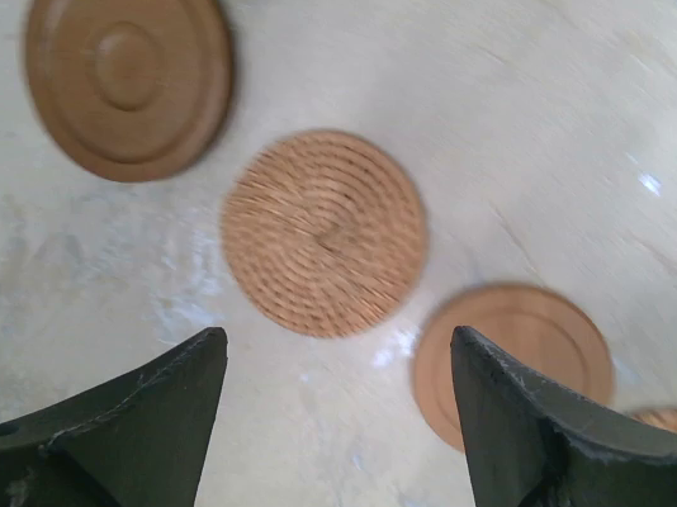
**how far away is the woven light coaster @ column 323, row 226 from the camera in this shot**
About 0.231 m from the camera.

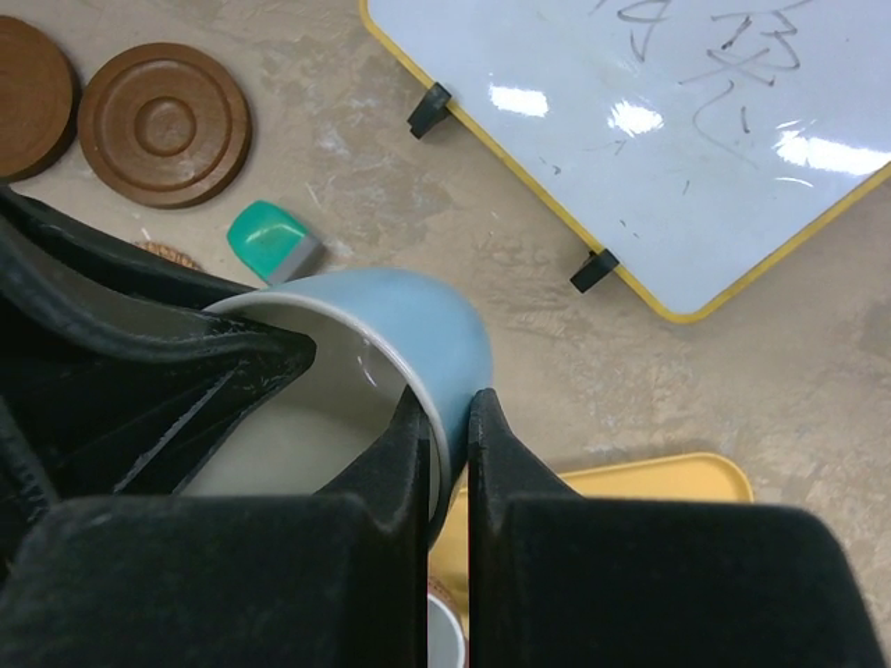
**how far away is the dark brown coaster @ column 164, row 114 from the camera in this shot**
About 0.360 m from the camera.

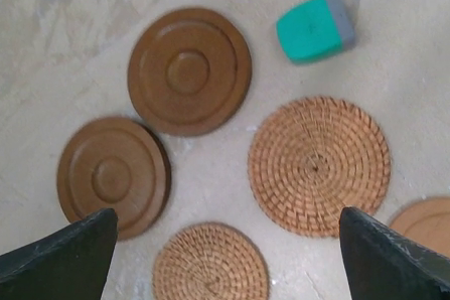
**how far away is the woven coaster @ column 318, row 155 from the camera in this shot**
About 0.300 m from the camera.

